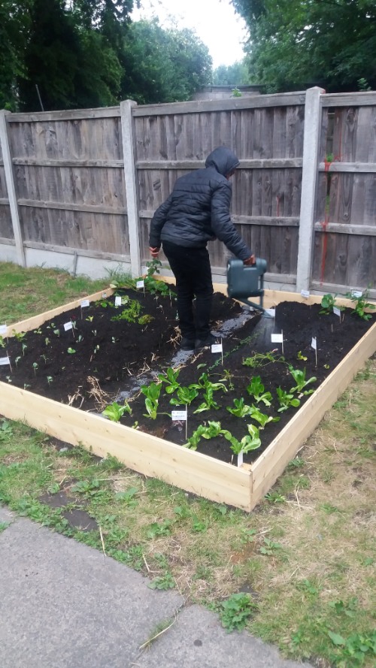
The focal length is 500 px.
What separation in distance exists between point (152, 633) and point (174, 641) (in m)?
0.10

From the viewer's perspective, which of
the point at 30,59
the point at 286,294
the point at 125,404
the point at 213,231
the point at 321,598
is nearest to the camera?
the point at 321,598

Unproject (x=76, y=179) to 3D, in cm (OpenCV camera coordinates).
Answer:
(-156, -216, 695)

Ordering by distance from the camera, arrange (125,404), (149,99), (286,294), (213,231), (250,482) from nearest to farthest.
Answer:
(250,482)
(125,404)
(213,231)
(286,294)
(149,99)

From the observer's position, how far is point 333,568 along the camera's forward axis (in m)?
2.34

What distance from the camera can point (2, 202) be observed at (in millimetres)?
8141

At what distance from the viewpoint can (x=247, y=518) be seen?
8.76 feet

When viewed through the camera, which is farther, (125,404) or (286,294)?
(286,294)

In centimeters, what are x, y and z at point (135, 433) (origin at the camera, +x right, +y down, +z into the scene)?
(-32, 61, 304)

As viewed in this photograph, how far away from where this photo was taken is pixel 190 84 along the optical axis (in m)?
35.2

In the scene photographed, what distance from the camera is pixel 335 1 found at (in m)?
16.7

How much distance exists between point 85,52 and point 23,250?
896 cm

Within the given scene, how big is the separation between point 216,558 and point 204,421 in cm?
99

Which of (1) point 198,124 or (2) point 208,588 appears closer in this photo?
(2) point 208,588

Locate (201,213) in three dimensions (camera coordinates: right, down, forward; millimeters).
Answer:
(118, -1018, 4219)

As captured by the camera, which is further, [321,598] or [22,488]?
[22,488]

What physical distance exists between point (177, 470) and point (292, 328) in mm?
2155

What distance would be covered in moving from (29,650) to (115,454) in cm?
128

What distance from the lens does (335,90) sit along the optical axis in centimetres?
1866

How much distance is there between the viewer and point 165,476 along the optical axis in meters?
3.00

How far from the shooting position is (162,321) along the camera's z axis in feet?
16.6

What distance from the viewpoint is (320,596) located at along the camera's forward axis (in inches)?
86.4

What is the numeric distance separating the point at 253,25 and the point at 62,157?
1929 cm
